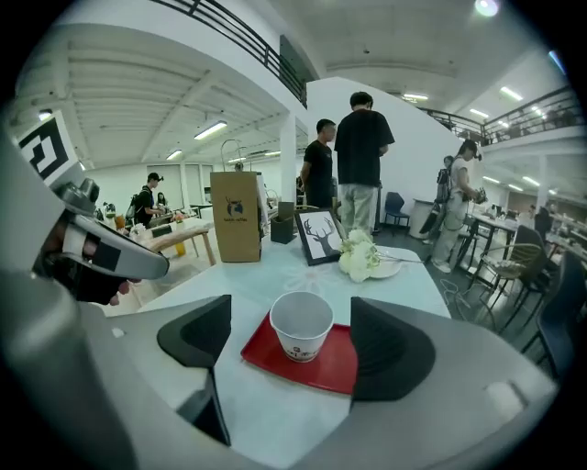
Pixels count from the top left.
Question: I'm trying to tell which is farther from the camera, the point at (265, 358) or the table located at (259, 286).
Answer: the table located at (259, 286)

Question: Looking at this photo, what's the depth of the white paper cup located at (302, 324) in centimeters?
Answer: approximately 18.8 cm

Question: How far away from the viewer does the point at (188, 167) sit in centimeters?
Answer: approximately 421.0 cm

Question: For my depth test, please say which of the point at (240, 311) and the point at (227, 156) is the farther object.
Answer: the point at (227, 156)

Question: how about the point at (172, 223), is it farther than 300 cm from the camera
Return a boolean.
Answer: false

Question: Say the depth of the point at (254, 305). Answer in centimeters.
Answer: approximately 26.2 cm

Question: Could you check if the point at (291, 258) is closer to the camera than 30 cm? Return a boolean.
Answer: false

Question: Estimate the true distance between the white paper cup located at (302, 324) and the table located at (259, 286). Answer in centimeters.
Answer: approximately 16.0 cm

